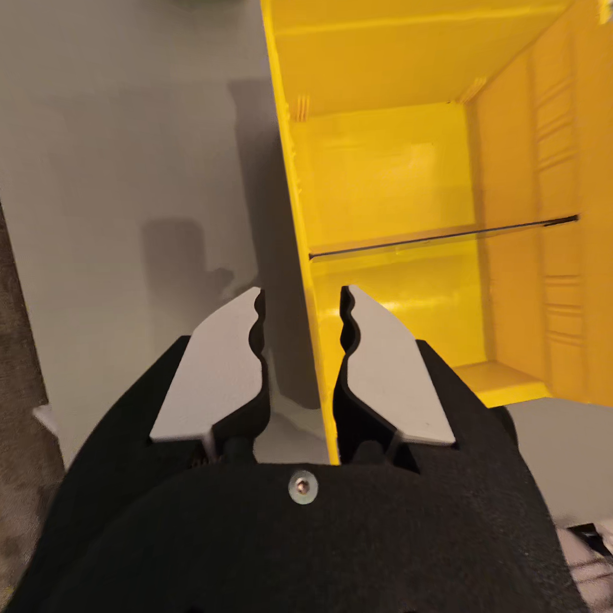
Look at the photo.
> Tell me the distance from the viewpoint to the spot at pixel (403, 252).
A: 0.254 m B: 0.390 m
A
> I'd like the distance from the camera to the spot at pixel (188, 167).
A: 0.114 m B: 0.231 m C: 0.469 m
B
> Find the distance between the spot at pixel (588, 13) and the camera.
A: 0.423 m B: 0.100 m C: 0.162 m D: 0.262 m
C
> How long would a straight line from the spot at pixel (103, 321) to the spot at pixel (463, 298) be?
A: 0.349 m B: 0.687 m
A
> which is nearer, the spot at pixel (353, 303) or the spot at pixel (103, 321)
A: the spot at pixel (103, 321) B: the spot at pixel (353, 303)
B
